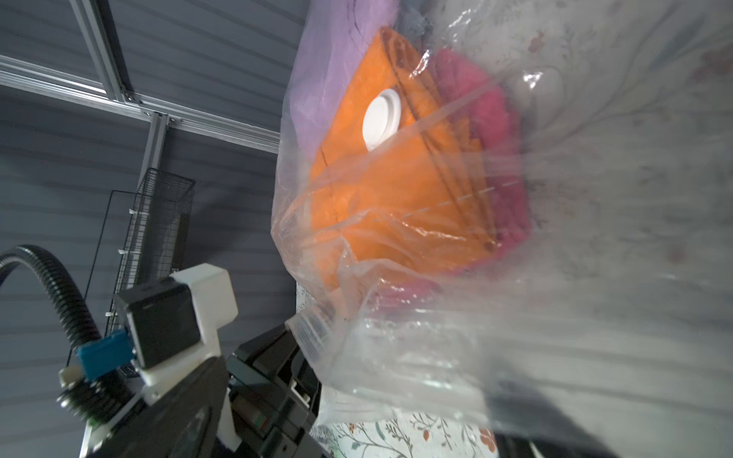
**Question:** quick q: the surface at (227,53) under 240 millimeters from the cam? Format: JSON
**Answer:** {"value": false}

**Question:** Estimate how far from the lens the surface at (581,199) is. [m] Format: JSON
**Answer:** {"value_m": 0.177}

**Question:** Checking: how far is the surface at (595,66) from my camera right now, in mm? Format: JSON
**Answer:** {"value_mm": 177}

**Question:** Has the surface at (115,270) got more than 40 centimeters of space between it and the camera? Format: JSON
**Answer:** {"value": true}

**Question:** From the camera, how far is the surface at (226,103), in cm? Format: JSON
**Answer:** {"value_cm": 69.3}

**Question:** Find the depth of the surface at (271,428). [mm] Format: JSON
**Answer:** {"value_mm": 149}

